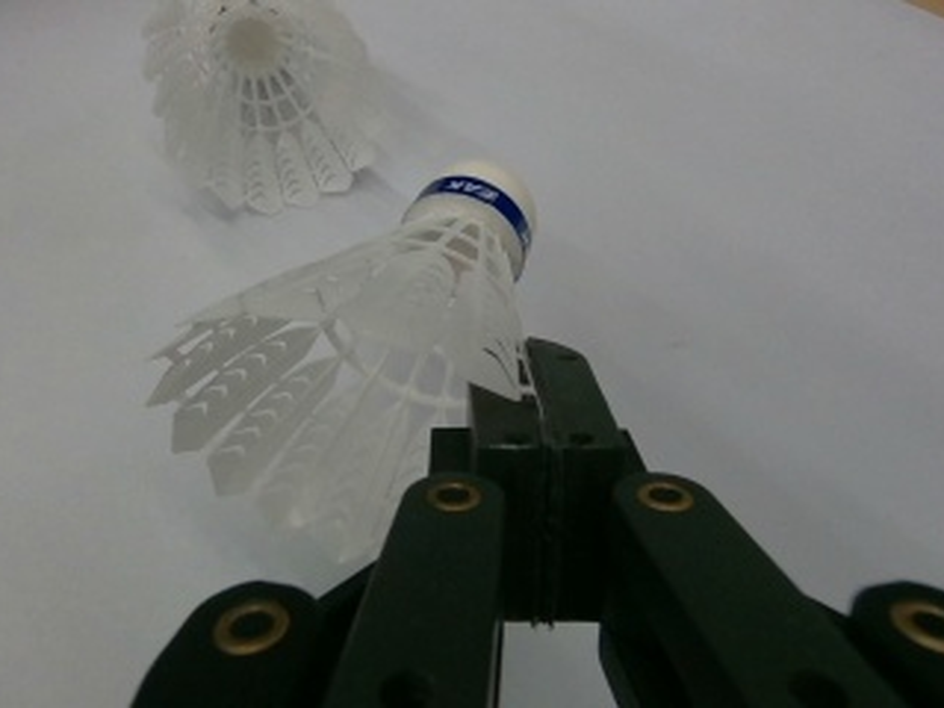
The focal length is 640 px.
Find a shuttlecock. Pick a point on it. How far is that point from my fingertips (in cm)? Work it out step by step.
Where the fingertips would meet: at (518, 390), depth: about 11.2 cm
Shuttlecock: at (284, 113), depth: about 22.6 cm
Ahead = object depth - fingertip depth = 22.6 - 11.2 = 11.4 cm
Right of the fingertips: about -7.3 cm
Down from the fingertips: about -9.1 cm
Straight-line distance = sqrt(ahead^2 + right^2 + down^2) = sqrt(11.4^2 + (-7.3)^2 + (-9.1)^2) = 16.3 cm
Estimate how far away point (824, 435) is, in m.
0.17
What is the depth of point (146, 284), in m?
0.19
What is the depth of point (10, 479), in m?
0.15
